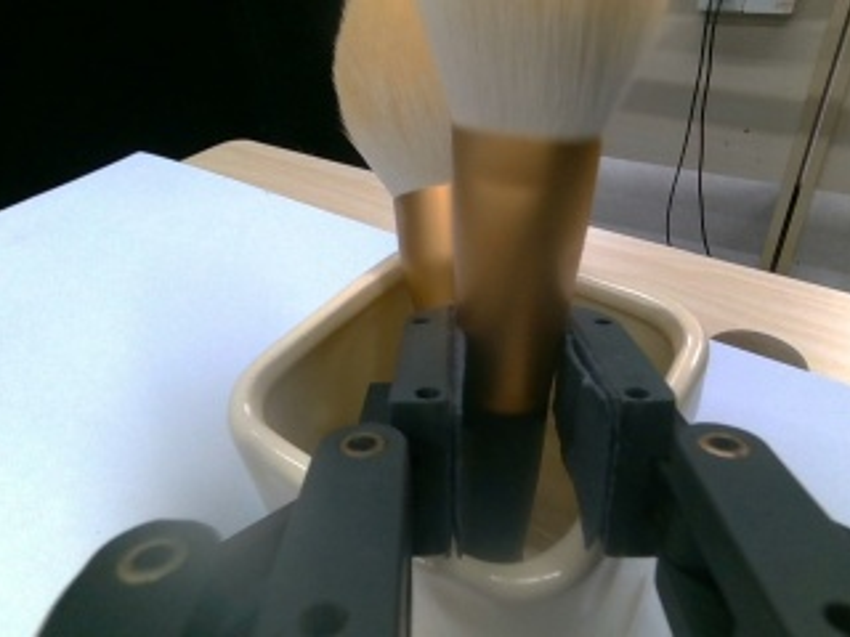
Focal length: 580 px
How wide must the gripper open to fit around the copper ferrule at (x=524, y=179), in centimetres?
1.8 centimetres

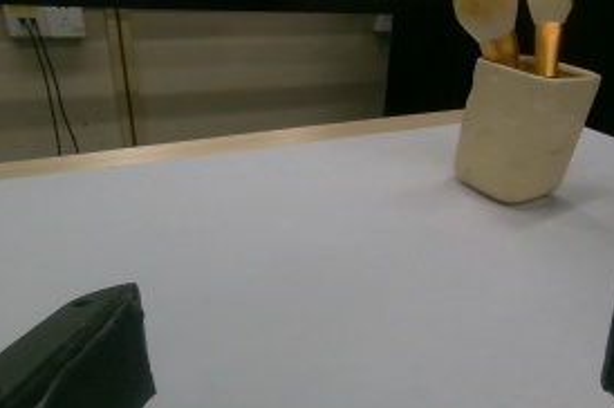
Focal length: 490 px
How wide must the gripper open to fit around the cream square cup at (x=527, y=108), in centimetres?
9.3 centimetres

